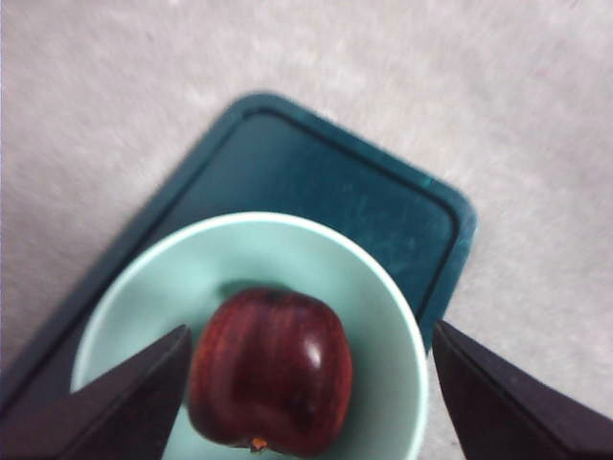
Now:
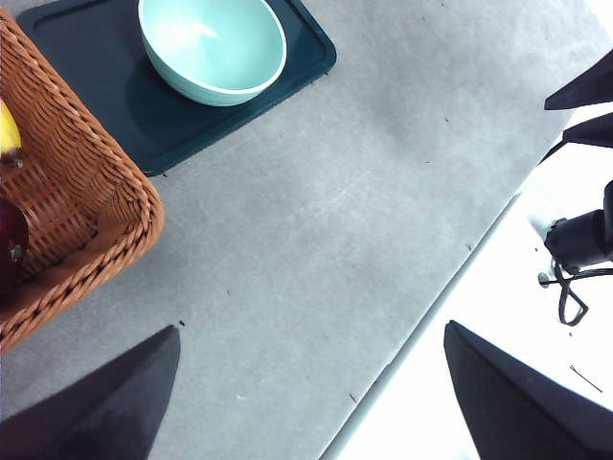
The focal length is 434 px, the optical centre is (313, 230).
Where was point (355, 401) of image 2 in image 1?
out of view
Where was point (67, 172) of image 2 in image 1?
out of view
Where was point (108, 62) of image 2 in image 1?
out of view
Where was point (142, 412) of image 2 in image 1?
on the gripper
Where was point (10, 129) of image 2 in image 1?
out of view
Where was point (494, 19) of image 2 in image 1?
out of view
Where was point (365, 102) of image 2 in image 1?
[555, 264]
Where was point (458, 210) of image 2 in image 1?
out of view
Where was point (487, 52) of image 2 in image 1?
out of view
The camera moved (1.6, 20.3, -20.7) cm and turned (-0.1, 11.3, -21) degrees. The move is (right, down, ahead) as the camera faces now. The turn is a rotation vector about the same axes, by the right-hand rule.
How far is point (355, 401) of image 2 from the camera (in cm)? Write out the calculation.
Same point in image 1: out of view, so can't triangulate
Depth by eye ≈ 37.6 cm
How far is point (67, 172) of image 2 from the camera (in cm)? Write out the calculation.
Same point in image 1: out of view, so can't triangulate
Depth by eye ≈ 31.0 cm
